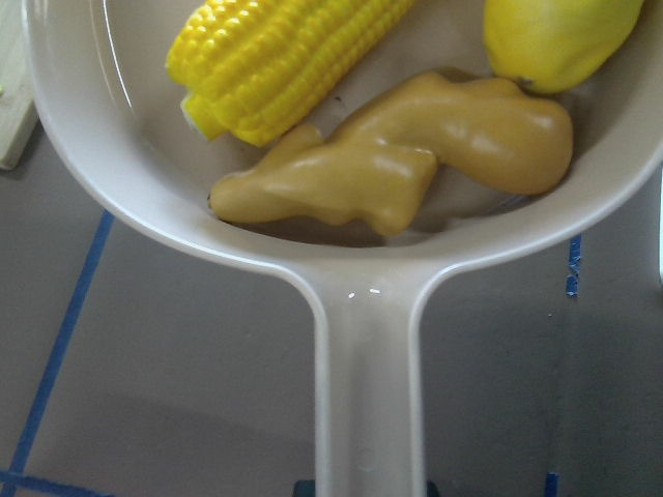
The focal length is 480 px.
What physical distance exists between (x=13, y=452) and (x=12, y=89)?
0.947 feet

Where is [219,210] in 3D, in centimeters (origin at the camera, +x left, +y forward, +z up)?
(4.0, 16.9, 1.4)

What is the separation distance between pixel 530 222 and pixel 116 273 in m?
0.335

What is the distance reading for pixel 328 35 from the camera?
0.156 metres

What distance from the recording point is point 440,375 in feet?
1.296

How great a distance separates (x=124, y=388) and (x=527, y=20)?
1.166 ft

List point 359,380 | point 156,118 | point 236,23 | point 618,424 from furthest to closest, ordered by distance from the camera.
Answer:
point 618,424, point 156,118, point 236,23, point 359,380

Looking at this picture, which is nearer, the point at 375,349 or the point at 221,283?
the point at 375,349

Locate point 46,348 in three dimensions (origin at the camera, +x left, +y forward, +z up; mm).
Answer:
(219, 368, -74)

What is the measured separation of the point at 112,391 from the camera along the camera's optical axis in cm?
36.6

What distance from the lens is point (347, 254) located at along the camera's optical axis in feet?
0.499

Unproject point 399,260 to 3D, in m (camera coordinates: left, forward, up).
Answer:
(-0.020, 0.144, -0.003)

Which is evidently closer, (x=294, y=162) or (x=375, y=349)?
(x=375, y=349)

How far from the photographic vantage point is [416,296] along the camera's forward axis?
130 mm

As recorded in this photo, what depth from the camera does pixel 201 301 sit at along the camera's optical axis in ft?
1.276

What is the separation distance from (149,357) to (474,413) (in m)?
0.263

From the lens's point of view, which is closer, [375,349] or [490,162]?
[375,349]

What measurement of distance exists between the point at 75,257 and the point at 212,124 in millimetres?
282

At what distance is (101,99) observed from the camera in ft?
0.562

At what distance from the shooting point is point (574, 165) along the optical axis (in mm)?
168

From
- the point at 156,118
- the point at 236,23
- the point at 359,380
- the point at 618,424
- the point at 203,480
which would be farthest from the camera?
the point at 618,424

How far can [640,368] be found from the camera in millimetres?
414

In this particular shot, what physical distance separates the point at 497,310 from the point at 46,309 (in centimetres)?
36.7
